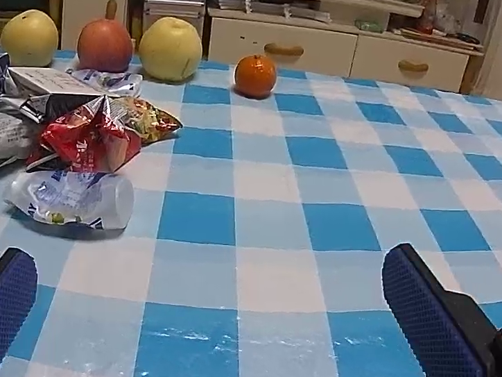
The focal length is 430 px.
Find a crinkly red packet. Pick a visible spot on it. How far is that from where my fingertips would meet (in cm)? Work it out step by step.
Where the fingertips would meet: pixel (215, 249), depth ≈ 12.9 cm
Crinkly red packet: pixel (87, 137), depth ≈ 33.6 cm
Forward = object depth − fingertip depth = 33.6 − 12.9 = 20.7 cm
Right of the fingertips ≈ -10.2 cm
Down from the fingertips ≈ -3.2 cm
Straight-line distance = √(forward² + right² + down²) = √(20.7² + (-10.2)² + (-3.2)²) = 23.3 cm
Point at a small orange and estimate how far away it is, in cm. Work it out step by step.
Location: (256, 75)
Opposite edges: (255, 55), (255, 98)
Size in the image = 98 − 55 = 43 px
True size ≈ 5.3 cm
Depth = focal length × true size ÷ size in the image = 430 × 5.3 ÷ 43 = 53.0 cm
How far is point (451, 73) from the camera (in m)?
1.601
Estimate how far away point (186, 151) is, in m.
0.399
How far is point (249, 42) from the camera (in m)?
1.529
